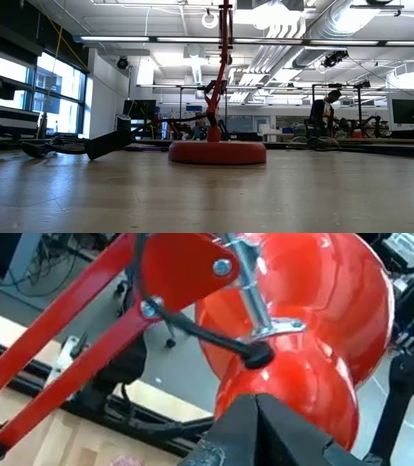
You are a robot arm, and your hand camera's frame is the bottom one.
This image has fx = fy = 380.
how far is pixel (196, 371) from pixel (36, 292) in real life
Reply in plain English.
That's roughly 1.18m.
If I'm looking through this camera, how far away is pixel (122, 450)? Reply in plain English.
Depth: 0.69m.
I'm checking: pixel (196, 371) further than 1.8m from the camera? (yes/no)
yes
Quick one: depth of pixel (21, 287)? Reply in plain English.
I'd say 2.36m.
